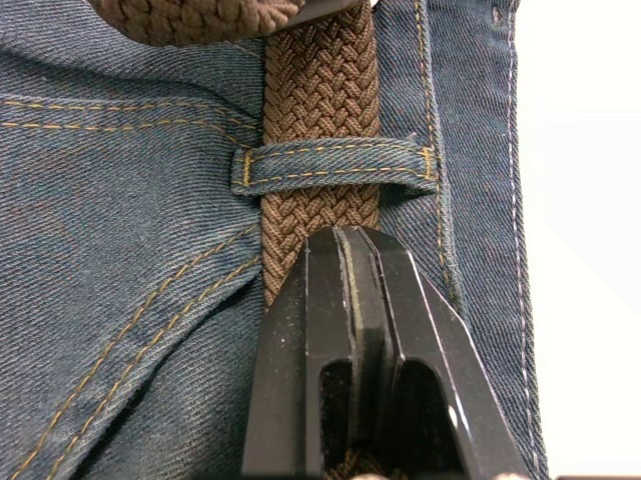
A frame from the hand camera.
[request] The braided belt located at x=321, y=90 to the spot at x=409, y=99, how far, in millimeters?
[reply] 25
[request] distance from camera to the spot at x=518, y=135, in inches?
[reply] 5.0
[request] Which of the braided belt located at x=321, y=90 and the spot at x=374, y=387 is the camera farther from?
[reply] braided belt located at x=321, y=90
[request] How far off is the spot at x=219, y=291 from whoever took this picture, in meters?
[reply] 0.087
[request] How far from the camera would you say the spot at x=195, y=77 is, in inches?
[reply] 4.1
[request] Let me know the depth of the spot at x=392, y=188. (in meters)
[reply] 0.102
